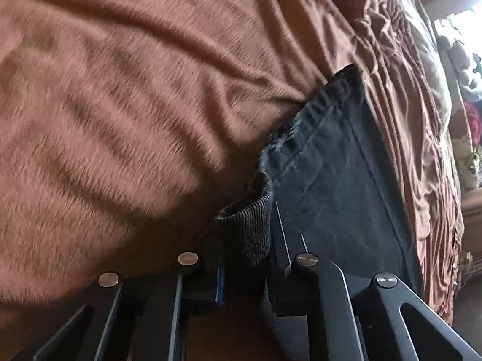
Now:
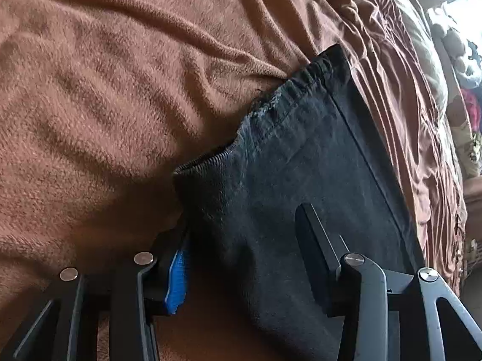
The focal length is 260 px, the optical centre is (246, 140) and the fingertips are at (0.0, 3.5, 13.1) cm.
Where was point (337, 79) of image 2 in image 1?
[353, 100]
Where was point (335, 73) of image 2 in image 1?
[351, 95]
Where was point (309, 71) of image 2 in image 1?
[327, 93]
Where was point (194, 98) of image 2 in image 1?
[214, 126]
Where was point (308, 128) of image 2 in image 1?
[324, 154]
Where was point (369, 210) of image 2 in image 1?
[376, 231]
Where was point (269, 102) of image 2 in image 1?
[287, 133]
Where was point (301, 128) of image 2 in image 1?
[318, 155]
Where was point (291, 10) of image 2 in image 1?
[309, 25]
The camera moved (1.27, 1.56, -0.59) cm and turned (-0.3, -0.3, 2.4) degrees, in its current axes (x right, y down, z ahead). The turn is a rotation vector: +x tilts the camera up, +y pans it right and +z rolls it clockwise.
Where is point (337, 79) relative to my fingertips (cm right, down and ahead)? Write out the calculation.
Same point in image 1: (353, 100)
Lens distortion: small
Without the rotation = (353, 100) rotated by (0.3, 0.3, -2.4) degrees = (353, 94)
Disparity in x = 353 - 337 = 16 px
Pixels from centre = 353 - 246 = 107 px
Depth = (focal length × move right - pixels from centre × move ahead) / disparity = (260 × 1.27 - 107 × (-0.59)) / 16 = (330.2 - (-63.13)) / 16 = 393.33 / 16 = 24.6 cm
Right of the camera ≈ 9.3 cm
Down from the camera ≈ -6.2 cm
From the fingertips = (right, down, depth) - fingertips = (9.3, -6.2, 24.6) - (0.0, 3.5, 13.1) = (9.3, -9.7, 11.5) cm
If I closed now, would that point be between the fingertips? no
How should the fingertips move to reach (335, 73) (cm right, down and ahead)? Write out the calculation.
Same point in image 1: (351, 95)
Lens distortion: small
Without the rotation = (351, 95) rotated by (0.3, 0.3, -2.4) degrees = (351, 89)
Disparity in x = 351 - 335 = 16 px
Pixels from centre = 351 - 246 = 105 px
Depth = (focal length × move right - pixels from centre × move ahead) / disparity = (260 × 1.27 - 105 × (-0.59)) / 16 = (330.2 - (-61.95)) / 16 = 392.15 / 16 = 24.5 cm
Right of the camera ≈ 9.0 cm
Down from the camera ≈ -6.7 cm
From the fingertips = (right, down, depth) - fingertips = (9.0, -6.7, 24.5) - (0.0, 3.5, 13.1) = (9.0, -10.2, 11.4) cm
If I closed now, would that point be between the fingertips? no
